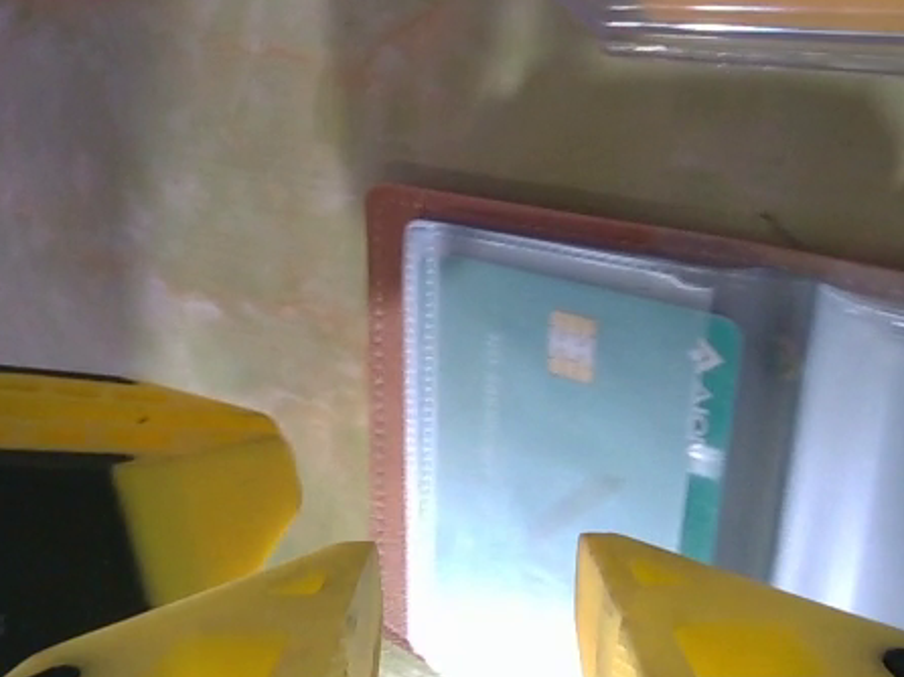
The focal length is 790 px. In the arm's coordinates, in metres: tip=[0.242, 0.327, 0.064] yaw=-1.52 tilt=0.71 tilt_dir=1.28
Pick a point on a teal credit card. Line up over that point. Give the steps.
Teal credit card: at (582, 396)
Going straight down, the gripper lands at: (635, 456)
Error right in the image ≈ -0.010 m
Error up in the image ≈ 0.007 m
Image right, in the arm's axes = (cos(yaw), sin(yaw)) = (cos(-1.52), sin(-1.52)) = (0.051, -0.999)
Image up, in the arm's axes = (-sin(yaw), cos(yaw)) = (0.999, 0.051)
Move = error right · image right + error up · image up = -0.010 · (0.051, -0.999) + 0.007 · (0.999, 0.051) = (0.006, 0.010) m
Target = tip + move = (0.242, 0.327) + (0.006, 0.010) = (0.248, 0.337) m
Distance to move = √(0.006² + 0.010²) = 0.012 m
Lined up before the move (within 0.02 m)? 0.012 < 0.02, so yes
